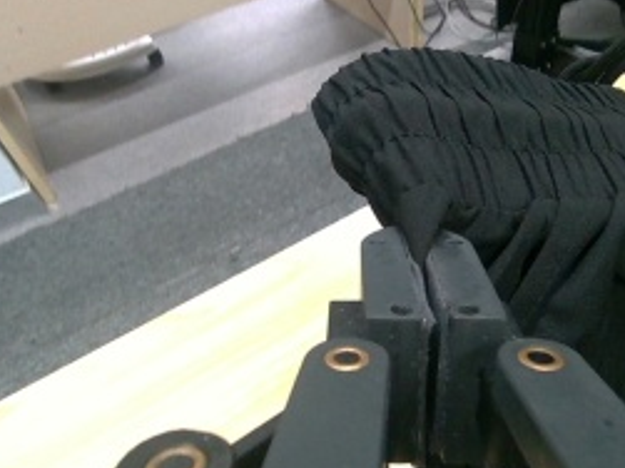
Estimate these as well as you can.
**Question:** Point to the gathered elastic waistband, then give the depth in meters.
**Answer:** (524, 130), 0.16 m

